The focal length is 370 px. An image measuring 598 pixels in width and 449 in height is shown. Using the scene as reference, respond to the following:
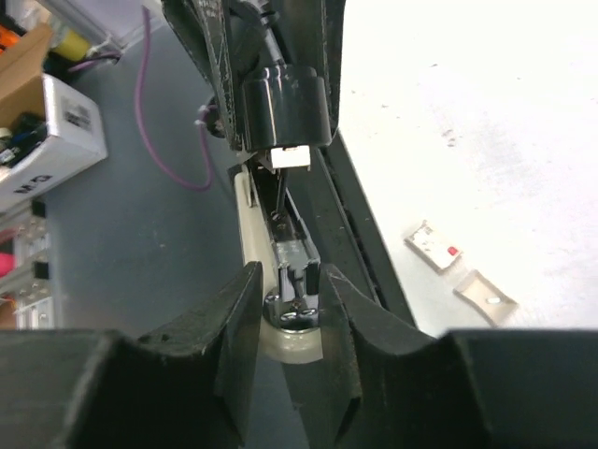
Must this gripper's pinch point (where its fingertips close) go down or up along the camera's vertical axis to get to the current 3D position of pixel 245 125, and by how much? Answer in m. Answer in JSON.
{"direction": "up", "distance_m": 0.050}

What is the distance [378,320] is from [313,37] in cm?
9.2

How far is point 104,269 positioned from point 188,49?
530 millimetres

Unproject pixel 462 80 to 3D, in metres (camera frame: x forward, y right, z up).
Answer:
(0.446, 0.203, 0.174)

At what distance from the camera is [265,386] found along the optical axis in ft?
1.45

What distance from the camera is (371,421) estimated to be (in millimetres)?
61

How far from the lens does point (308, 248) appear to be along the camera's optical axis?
14.4 centimetres

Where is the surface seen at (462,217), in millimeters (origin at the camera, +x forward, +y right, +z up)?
(407, 184, 6)

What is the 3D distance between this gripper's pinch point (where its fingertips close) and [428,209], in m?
0.32

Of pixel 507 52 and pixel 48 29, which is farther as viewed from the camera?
pixel 48 29

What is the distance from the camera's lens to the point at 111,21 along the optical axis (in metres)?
0.67

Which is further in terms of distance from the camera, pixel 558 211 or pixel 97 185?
pixel 97 185

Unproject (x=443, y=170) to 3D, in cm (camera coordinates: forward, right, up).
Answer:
(42.8, 17.1, 6.1)

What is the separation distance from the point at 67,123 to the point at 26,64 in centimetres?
15.8

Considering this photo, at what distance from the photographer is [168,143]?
601 millimetres

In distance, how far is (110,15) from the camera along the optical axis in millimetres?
663

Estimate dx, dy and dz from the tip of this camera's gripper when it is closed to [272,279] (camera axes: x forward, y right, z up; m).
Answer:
(0.003, -0.007, -0.004)

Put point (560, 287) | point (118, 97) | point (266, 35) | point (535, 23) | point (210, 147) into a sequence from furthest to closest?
point (118, 97)
point (210, 147)
point (535, 23)
point (560, 287)
point (266, 35)

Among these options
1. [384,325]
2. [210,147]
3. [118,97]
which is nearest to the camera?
[384,325]

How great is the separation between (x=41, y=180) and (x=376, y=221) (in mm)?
564

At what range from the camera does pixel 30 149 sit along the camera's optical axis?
0.61 m

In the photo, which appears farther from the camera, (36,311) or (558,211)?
(36,311)

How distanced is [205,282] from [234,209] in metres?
0.11

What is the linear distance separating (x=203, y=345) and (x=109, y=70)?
79.5 centimetres

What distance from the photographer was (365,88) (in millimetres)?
493

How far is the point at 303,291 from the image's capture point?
13.9 centimetres

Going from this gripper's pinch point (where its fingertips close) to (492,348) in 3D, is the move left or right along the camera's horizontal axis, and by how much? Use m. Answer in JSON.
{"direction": "right", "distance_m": 0.021}
